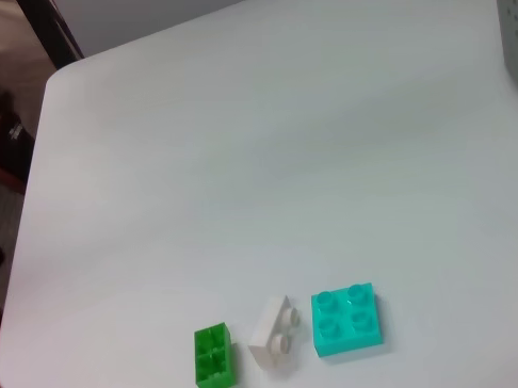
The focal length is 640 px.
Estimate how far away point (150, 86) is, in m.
0.583
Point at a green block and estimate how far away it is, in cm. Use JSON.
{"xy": [215, 357], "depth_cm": 31.2}
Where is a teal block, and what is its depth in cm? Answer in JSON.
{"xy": [347, 319], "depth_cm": 31.1}
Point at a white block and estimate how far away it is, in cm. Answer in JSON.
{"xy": [274, 333], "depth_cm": 31.1}
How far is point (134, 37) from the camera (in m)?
0.791
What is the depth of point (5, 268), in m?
1.801
